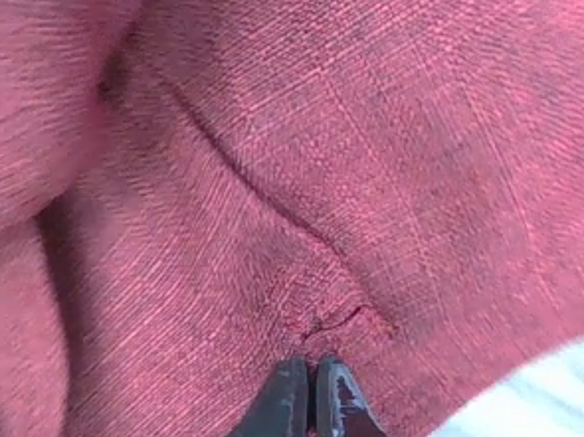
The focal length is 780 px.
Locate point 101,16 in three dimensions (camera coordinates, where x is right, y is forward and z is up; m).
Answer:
(-0.028, 0.120, 0.030)

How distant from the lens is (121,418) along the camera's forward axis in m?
0.161

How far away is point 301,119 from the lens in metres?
0.144

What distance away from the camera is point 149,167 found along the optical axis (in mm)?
146

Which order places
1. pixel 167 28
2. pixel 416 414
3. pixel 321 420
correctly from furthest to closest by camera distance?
pixel 416 414
pixel 167 28
pixel 321 420

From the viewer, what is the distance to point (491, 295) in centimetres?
15.3

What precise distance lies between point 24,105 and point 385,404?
0.092 metres

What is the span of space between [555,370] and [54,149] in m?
0.108

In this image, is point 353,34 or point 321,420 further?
point 353,34

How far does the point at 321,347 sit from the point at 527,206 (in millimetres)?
49

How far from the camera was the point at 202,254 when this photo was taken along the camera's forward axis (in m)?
0.151

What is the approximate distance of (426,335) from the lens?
0.156 m

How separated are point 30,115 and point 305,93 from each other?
1.90 inches

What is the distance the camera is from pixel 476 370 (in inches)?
6.26

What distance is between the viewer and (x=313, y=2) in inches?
5.41

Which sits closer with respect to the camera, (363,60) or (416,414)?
(363,60)

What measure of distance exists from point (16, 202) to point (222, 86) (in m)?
0.041

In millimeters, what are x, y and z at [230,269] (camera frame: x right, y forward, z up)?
(-12, 152, -10)

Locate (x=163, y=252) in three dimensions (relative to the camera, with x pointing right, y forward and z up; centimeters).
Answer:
(-2.5, 15.1, -0.7)

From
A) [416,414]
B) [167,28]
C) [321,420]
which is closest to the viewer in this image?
[321,420]

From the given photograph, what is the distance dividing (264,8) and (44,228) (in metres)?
0.058

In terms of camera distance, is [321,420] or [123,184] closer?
[321,420]

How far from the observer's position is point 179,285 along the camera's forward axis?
0.503 feet
